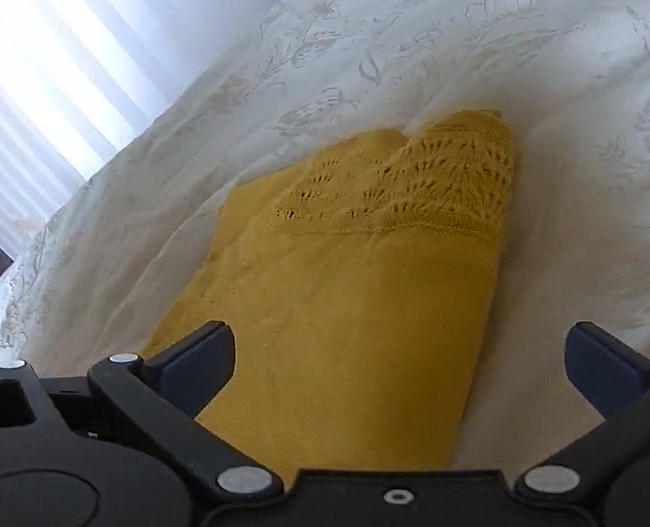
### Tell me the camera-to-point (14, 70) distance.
116.3 cm

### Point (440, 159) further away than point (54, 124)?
No

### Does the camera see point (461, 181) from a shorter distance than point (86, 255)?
Yes

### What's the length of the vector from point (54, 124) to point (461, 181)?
137.4 cm

